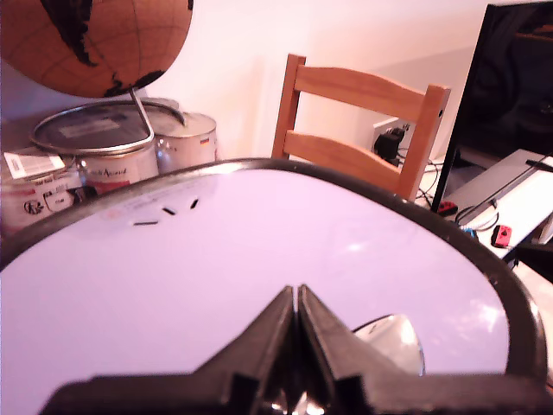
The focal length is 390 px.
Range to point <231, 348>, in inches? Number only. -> 3.5
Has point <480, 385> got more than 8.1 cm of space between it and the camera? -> nope
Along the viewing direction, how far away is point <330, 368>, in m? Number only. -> 0.080
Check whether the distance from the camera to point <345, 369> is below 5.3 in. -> yep
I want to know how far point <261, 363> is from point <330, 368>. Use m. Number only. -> 0.014
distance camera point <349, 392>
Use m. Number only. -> 0.064
